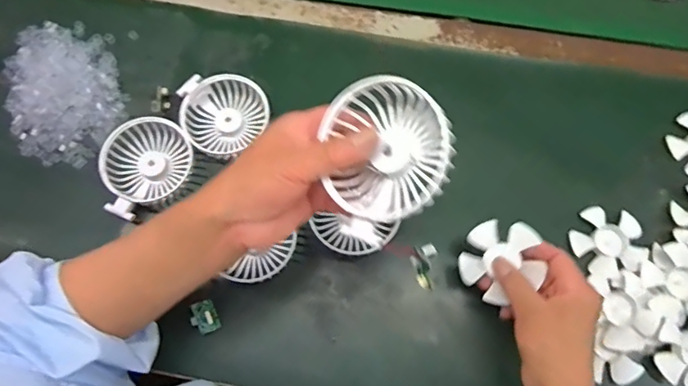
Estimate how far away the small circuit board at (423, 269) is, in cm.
33.5
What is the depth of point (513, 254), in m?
0.429
